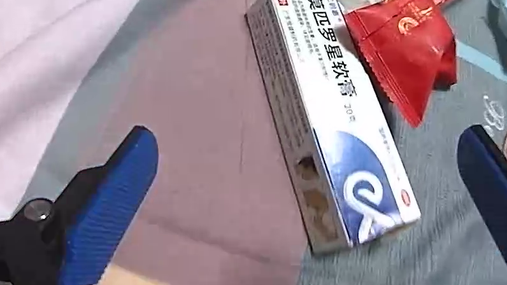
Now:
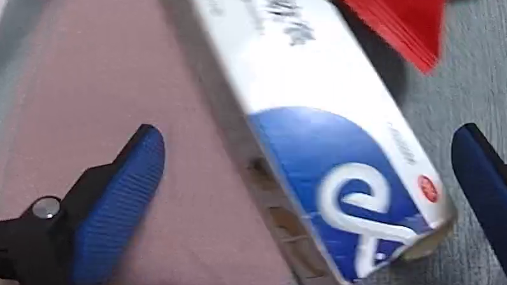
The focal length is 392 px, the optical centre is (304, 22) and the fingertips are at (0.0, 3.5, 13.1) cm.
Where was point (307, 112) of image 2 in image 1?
[345, 135]
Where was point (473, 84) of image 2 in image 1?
[436, 145]
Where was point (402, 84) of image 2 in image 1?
[399, 133]
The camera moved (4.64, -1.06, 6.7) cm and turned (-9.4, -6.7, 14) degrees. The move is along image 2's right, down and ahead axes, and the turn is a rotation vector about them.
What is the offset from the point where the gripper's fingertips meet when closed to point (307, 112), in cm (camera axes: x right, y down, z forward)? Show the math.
Match in image 1: (345, 135)
Lens distortion: small
Without the rotation = (345, 135) rotated by (9.4, 6.7, -14) degrees = (408, 52)
Parallax in x = 408 - 307 = 101 px
Pixels from centre = 408 - 304 = 104 px
Depth = (focal length * move right - pixels from centre * move ahead) / parallax = (392 * 4.64 - 104 * 6.7) / 101 = (1818.88 - 696.8) / 101 = 1122.08 / 101 = 11.1 cm
Right of the camera = (x - centre x) * depth / focal length = (307 - 304) * 11.1 / 392 = 0.1 cm
Down from the camera = (y - centre y) * depth / focal length = (112 - 22) * 11.1 / 392 = 2.5 cm
From the fingertips = (right, down, depth) - fingertips = (0.1, 2.5, 11.1) - (0.0, 3.5, 13.1) = (0.1, -1.0, -2.0) cm
Between the fingers? maybe
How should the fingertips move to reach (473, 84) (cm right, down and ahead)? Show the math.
Match in image 1: (436, 145)
Lens distortion: too large to triangulate
Estimated depth: about 14.5 cm
Right of the camera: about 6.7 cm
Down from the camera: about 2.5 cm
From the fingertips = (right, down, depth) - fingertips = (6.7, 2.5, 14.5) - (0.0, 3.5, 13.1) = (6.7, -1.0, 1.4) cm
Between the fingers? no
